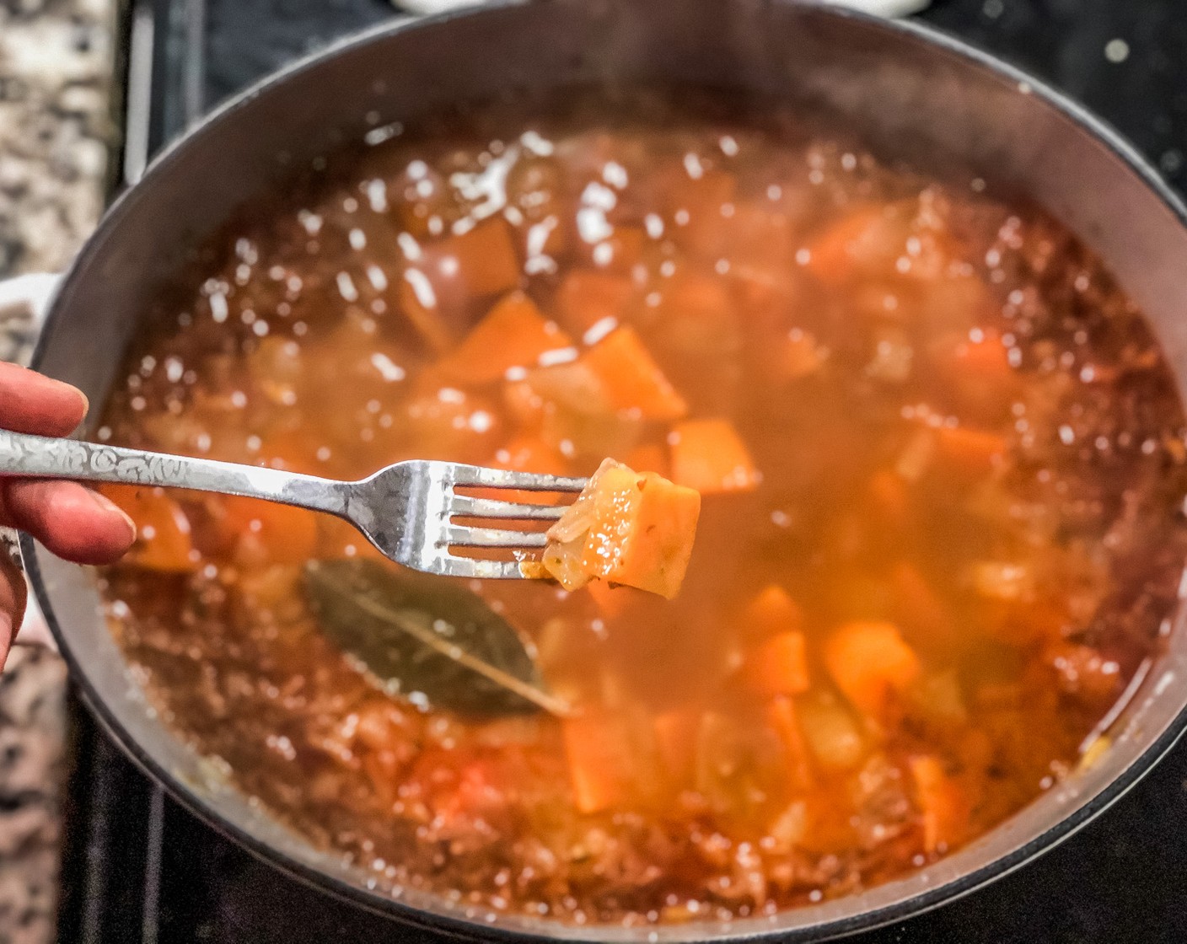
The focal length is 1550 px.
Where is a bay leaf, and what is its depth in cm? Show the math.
Pixel: (426, 638)
Edges: (305, 574), (564, 709)
Size in the image = √((564 − 305)² + (709 − 574)²) = 292 px
Real size ≈ 6.5 cm
Depth = focal length × real size ÷ size in the image = 1550 × 6.5 ÷ 292 = 34.5 cm
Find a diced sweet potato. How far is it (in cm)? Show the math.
Pixel: (625, 532)
Edges: (544, 552), (698, 514)
Size in the image = √((698 − 544)² + (552 − 514)²) = 159 px
Real size ≈ 3.0 cm
Depth = focal length × real size ÷ size in the image = 1550 × 3.0 ÷ 159 = 29.2 cm
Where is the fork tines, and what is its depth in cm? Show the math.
Pixel: (502, 506)
Edges: (447, 514), (584, 487)
Size in the image = √((584 − 447)² + (514 − 487)²) = 140 px
Real size ≈ 2.7 cm
Depth = focal length × real size ÷ size in the image = 1550 × 2.7 ÷ 140 = 29.9 cm
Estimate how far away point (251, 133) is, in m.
0.360
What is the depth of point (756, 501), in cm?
35.6
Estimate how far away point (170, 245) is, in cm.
36.3
